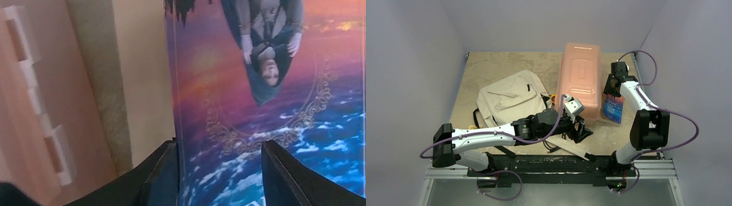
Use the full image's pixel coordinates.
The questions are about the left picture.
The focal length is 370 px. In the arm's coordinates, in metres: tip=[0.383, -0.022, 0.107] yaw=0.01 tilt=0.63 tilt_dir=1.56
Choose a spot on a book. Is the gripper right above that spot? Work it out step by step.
Book: at (276, 48)
Going straight down, the gripper lands at: (220, 115)
Error right in the image: about 0.032 m
Error up in the image: about 0.032 m
Image right, in the arm's axes = (cos(yaw), sin(yaw)) = (cos(0.01), sin(0.01)) = (1.000, 0.010)
Image up, in the arm's axes = (-sin(yaw), cos(yaw)) = (-0.010, 1.000)
Move = error right * image right + error up * image up = 0.032 * (1.000, 0.010) + 0.032 * (-0.010, 1.000) = (0.032, 0.032) m
Target = tip + move = (0.383, -0.022) + (0.032, 0.032) = (0.415, 0.010) m
Distance to move = sqrt(0.032^2 + 0.032^2) = 0.045 m
Lined up (within 0.02 m)? 0.045 >= 0.02, so no
